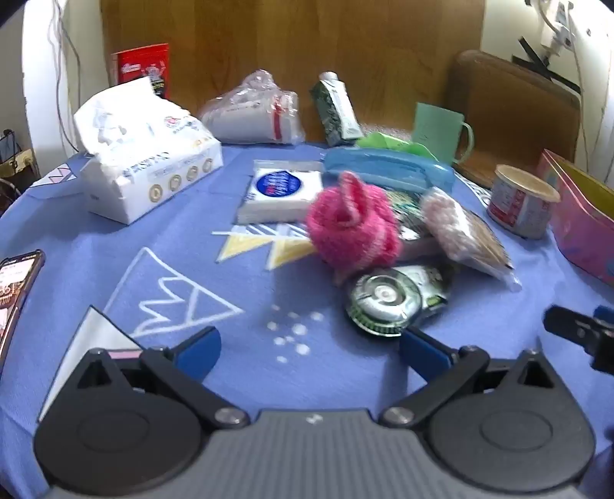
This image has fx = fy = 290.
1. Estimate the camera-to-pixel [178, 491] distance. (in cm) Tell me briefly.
It's roughly 3.4 centimetres from the lens.
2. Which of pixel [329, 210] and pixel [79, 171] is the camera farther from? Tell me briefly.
Pixel [79, 171] lies farther out.
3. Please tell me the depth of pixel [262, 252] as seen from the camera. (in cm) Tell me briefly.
It's about 20.7 centimetres away.
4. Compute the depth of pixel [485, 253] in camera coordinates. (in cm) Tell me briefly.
17.5 centimetres.
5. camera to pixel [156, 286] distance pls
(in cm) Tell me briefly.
Looks like 17.1 centimetres.
